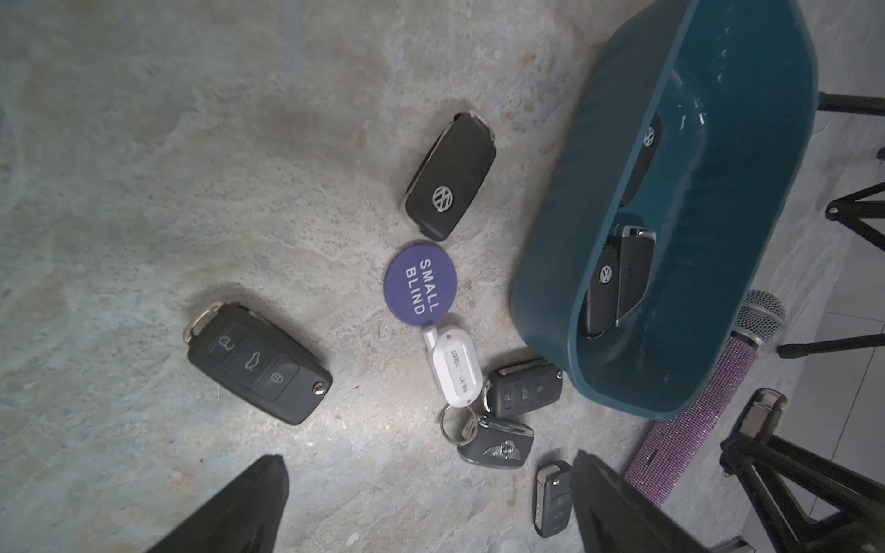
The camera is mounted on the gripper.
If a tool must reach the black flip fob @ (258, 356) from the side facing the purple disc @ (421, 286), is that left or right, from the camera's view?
right
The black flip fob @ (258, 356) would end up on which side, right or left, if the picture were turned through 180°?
right
